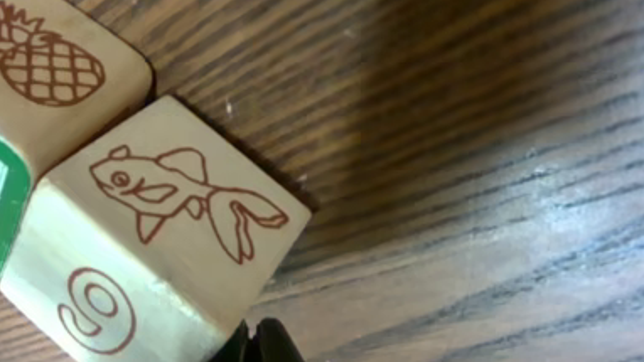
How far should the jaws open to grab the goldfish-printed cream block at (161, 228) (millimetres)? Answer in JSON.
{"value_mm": 32}

